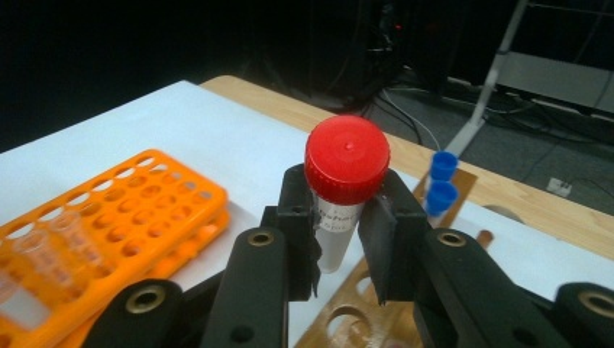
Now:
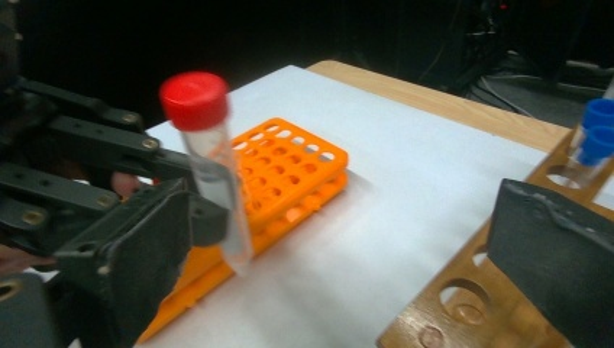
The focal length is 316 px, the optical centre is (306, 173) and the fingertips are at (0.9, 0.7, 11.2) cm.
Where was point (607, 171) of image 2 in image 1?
[447, 222]
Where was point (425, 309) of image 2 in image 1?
out of view
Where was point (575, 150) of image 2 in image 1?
[424, 198]
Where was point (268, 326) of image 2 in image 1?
out of view
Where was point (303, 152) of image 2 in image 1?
[179, 191]
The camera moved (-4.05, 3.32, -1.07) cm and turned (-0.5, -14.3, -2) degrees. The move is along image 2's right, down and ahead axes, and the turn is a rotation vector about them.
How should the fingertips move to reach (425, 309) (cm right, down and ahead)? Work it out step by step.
Match in image 1: out of view, so can't triangulate
Depth: about 14.9 cm
Right of the camera = (x - centre x) * depth / focal length = (425 - 306) * 14.9 / 316 = 5.6 cm
Down from the camera = (y - centre y) * depth / focal length = (309 - 173) * 14.9 / 316 = 6.4 cm
Offset = (right, down, depth) - fingertips = (5.6, 6.4, 14.9) - (0.9, 0.7, 11.2) = (4.7, 5.7, 3.7) cm
Between the fingers? no
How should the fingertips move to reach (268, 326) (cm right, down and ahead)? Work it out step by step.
Match in image 1: out of view, so can't triangulate
Depth: about 23.9 cm
Right of the camera = (x - centre x) * depth / focal length = (268 - 306) * 23.9 / 316 = -2.9 cm
Down from the camera = (y - centre y) * depth / focal length = (326 - 173) * 23.9 / 316 = 11.6 cm
Offset = (right, down, depth) - fingertips = (-2.9, 11.6, 23.9) - (0.9, 0.7, 11.2) = (-3.8, 10.9, 12.7) cm
Between the fingers? no
